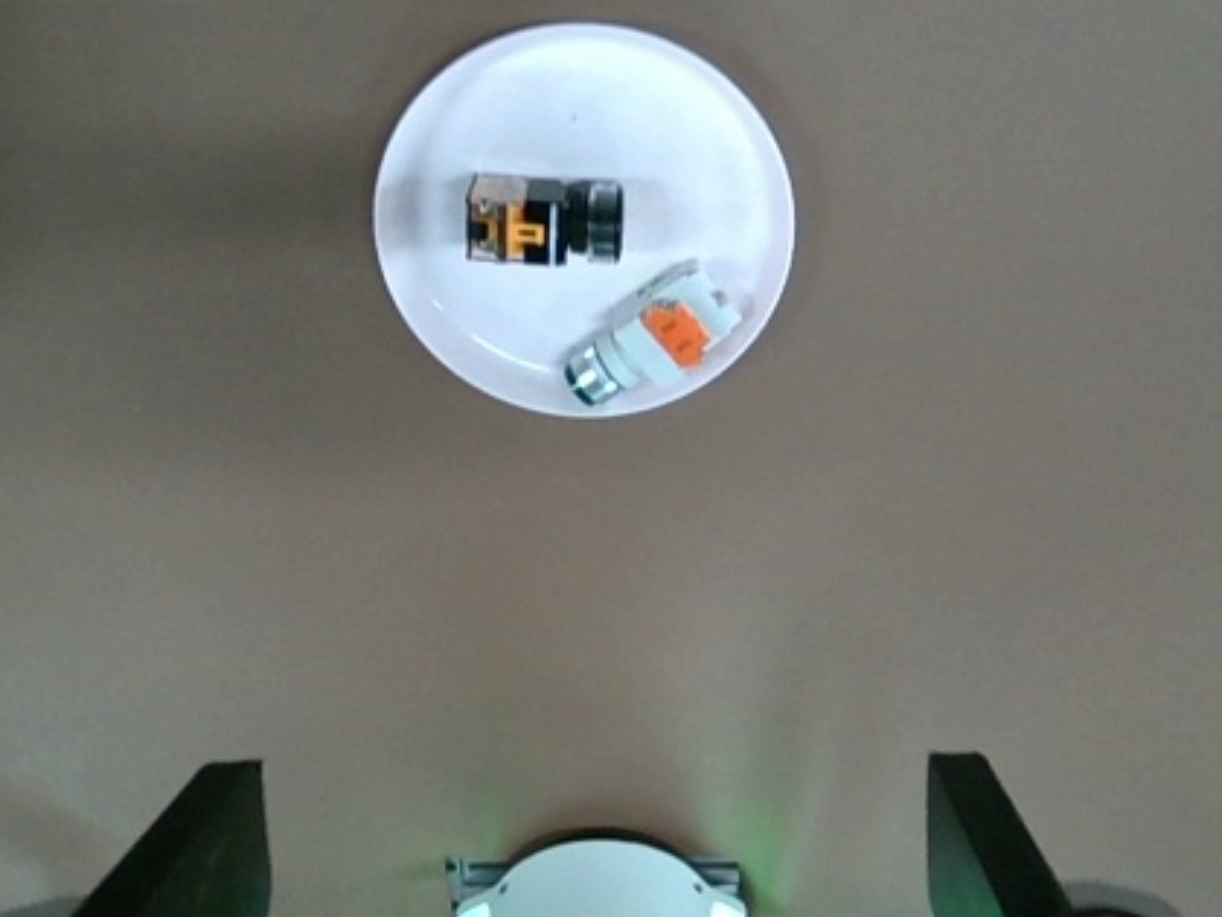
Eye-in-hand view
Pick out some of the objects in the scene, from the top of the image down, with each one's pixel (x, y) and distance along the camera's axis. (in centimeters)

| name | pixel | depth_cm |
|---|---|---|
| white round plate | [705, 176] | 49.8 |
| white orange connector | [667, 327] | 50.9 |

